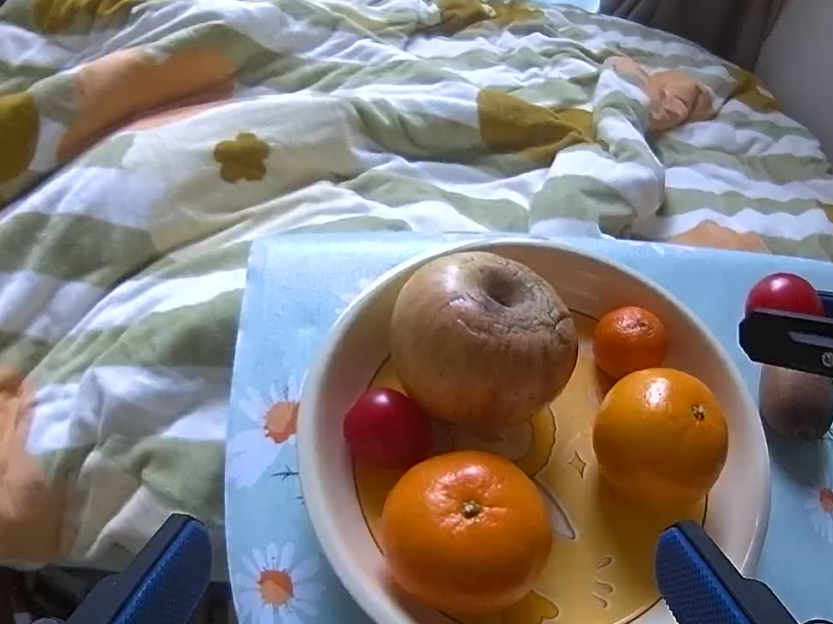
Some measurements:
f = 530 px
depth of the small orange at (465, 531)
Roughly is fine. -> 0.15 m
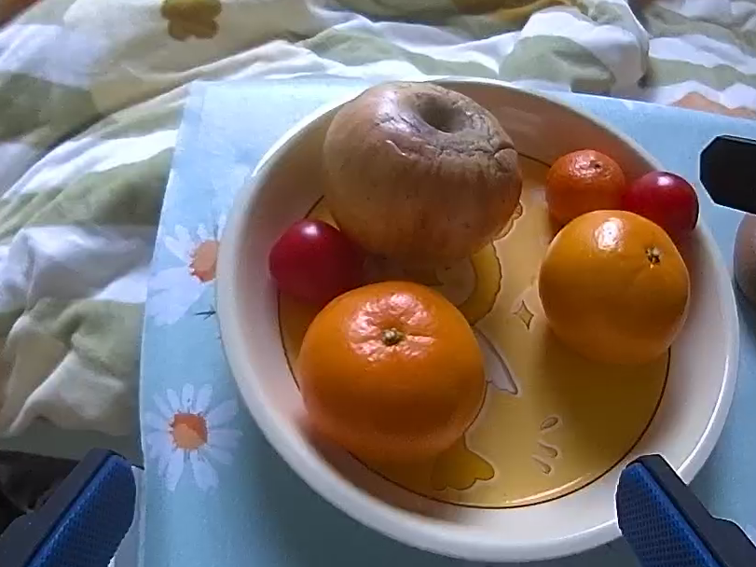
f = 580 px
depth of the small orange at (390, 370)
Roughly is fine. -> 0.16 m
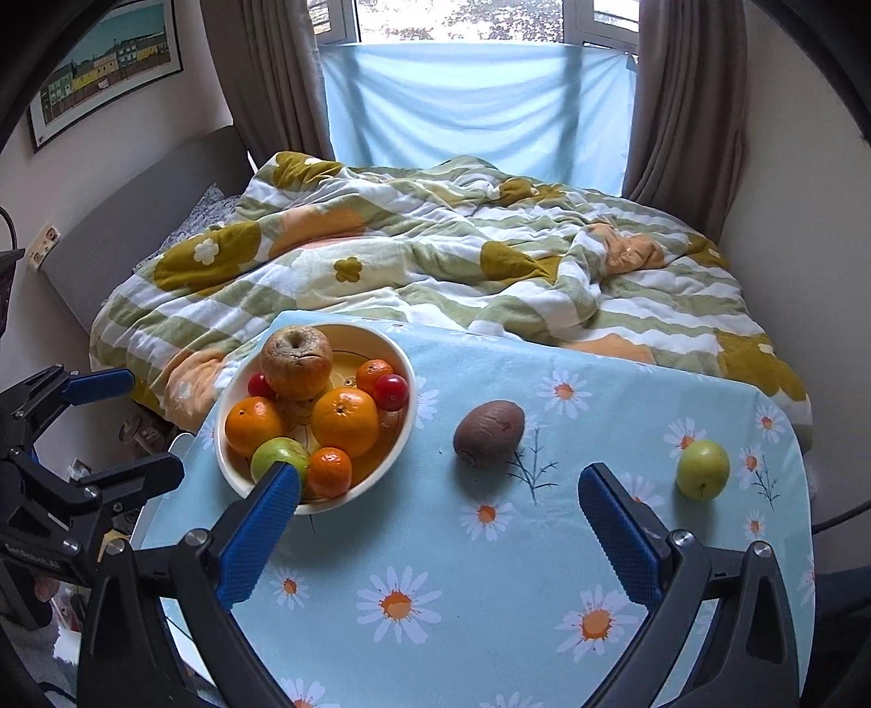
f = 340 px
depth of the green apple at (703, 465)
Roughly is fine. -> 0.20 m
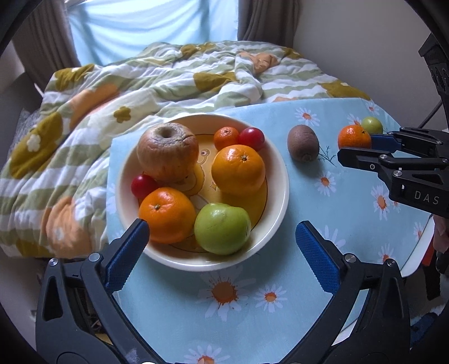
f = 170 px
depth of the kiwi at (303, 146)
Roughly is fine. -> 0.21 m
